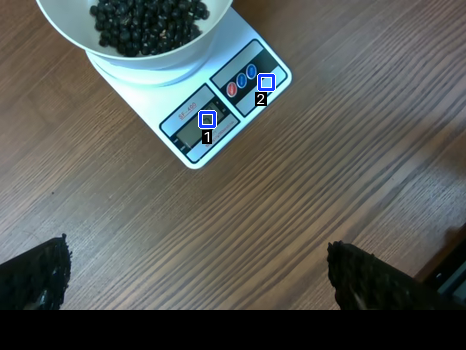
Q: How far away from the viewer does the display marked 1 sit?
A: 29.3 cm.
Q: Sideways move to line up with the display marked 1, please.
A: Right by 0.1 cm.
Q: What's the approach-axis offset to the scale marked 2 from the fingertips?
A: 23.2 cm.
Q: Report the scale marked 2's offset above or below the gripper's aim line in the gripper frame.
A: Up by 1.2 cm.
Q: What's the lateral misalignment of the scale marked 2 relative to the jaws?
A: Right by 6.3 cm.
